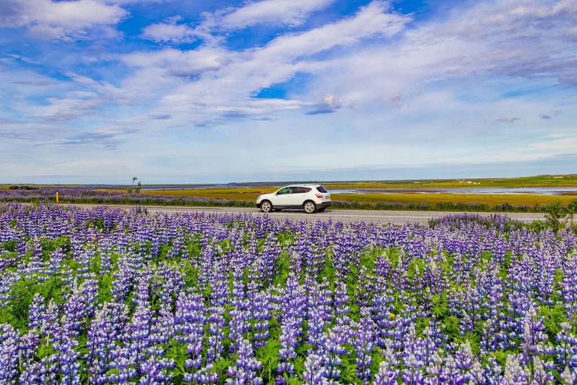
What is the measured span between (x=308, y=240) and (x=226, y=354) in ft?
14.4

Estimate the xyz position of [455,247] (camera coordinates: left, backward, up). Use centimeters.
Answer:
(-430, -967, -143)

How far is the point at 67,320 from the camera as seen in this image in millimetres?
4715

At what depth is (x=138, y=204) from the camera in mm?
35531

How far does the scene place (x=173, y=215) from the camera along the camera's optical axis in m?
14.5

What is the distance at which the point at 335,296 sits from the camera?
561 centimetres

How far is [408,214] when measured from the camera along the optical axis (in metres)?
27.4

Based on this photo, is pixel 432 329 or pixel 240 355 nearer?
pixel 240 355

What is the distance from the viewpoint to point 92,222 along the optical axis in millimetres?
14586

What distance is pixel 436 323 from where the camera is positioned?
5.07 meters

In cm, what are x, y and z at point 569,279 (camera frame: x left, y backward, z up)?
(-427, -569, -132)

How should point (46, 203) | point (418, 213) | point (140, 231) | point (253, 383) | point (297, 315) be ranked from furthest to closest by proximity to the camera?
1. point (418, 213)
2. point (46, 203)
3. point (140, 231)
4. point (297, 315)
5. point (253, 383)

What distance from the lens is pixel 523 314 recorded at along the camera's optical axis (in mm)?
4988

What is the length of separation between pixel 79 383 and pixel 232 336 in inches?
61.5

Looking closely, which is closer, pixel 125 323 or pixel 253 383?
pixel 253 383

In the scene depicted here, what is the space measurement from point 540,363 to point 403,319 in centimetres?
218

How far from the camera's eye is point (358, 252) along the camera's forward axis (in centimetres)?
841

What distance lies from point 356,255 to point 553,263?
3712 mm

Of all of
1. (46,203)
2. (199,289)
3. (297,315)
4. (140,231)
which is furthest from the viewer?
(46,203)

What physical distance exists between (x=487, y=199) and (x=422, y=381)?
46.4 meters

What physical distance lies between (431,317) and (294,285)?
7.54 feet

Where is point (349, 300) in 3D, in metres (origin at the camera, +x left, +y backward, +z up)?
(-0.94, -5.79, -1.66)

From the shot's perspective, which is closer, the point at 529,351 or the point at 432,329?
the point at 529,351
